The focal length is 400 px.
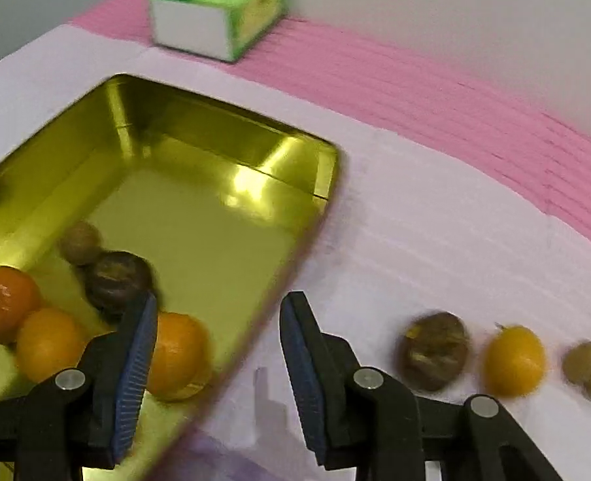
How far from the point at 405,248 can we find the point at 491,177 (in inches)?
4.35

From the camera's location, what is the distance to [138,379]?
8.8cm

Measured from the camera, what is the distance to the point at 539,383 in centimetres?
17.5

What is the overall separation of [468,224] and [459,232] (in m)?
0.011

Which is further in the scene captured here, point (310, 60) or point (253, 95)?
point (310, 60)

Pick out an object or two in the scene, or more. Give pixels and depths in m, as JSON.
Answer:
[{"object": "dark brown fruit", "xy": [119, 279], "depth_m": 0.186}, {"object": "gold tin tray", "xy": [325, 161], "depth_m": 0.228}, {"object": "small tan longan", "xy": [81, 243], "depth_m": 0.200}]

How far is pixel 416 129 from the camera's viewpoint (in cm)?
31.3

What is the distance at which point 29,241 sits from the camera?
214 mm

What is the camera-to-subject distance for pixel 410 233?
0.251 metres

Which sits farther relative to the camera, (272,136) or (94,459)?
(272,136)

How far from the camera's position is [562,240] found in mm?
261

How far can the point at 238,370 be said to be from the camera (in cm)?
19.2

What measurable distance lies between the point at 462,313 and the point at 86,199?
0.246 m

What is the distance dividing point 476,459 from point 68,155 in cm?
27.6

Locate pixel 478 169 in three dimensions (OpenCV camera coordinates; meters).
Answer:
(0.146, -0.051, 0.292)

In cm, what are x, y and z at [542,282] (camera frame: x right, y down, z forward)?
(17.1, 3.2, 23.8)

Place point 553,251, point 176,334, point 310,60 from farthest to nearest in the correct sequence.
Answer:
point 310,60 → point 553,251 → point 176,334

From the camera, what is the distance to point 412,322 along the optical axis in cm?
21.6
